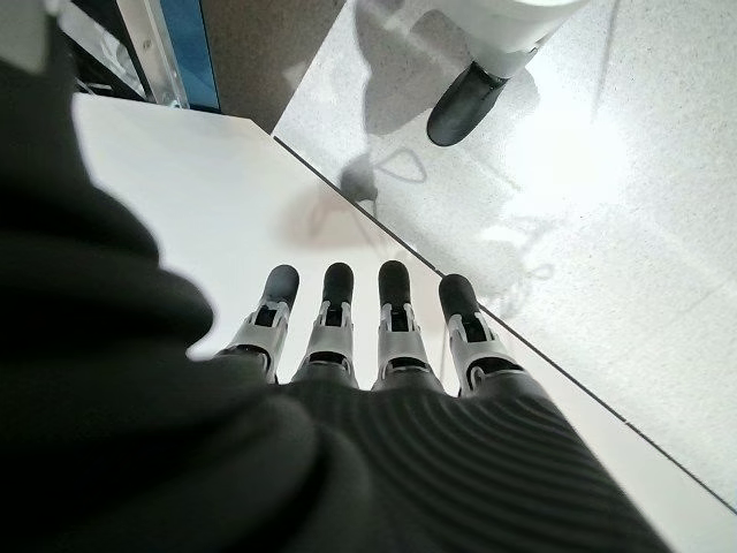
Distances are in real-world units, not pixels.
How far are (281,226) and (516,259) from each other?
0.418 meters

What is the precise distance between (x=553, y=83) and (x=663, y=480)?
21.50 inches

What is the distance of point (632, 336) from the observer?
21.55 inches

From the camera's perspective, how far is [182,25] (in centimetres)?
34.6

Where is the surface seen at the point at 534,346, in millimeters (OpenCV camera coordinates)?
(347, 119, 603)

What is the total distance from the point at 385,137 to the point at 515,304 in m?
0.366

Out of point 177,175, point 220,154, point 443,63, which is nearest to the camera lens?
point 177,175

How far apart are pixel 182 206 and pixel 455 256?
464 millimetres

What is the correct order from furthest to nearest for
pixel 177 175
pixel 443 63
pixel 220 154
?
1. pixel 443 63
2. pixel 220 154
3. pixel 177 175

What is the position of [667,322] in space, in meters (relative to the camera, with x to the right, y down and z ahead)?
(0.506, 0.067, 0.519)

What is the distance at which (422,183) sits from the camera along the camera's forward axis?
0.586m

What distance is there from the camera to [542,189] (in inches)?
20.66

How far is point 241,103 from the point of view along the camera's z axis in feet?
2.109

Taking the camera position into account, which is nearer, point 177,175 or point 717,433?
point 177,175

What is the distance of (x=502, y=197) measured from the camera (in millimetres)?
550

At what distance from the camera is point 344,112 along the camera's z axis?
23.14 inches

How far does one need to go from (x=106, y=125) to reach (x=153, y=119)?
0.231ft

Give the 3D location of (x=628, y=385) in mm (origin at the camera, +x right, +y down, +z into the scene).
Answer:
(488, 180, 570)

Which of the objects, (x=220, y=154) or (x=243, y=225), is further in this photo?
(x=220, y=154)

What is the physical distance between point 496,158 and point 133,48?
0.497 meters

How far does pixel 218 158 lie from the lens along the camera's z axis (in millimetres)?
397

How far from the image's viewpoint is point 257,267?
0.935 ft

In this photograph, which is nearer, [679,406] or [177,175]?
[177,175]
